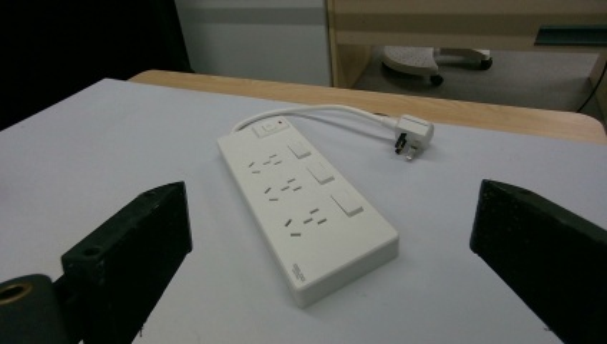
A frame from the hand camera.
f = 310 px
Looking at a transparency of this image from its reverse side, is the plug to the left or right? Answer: left
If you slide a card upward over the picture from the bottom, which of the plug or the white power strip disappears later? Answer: the plug
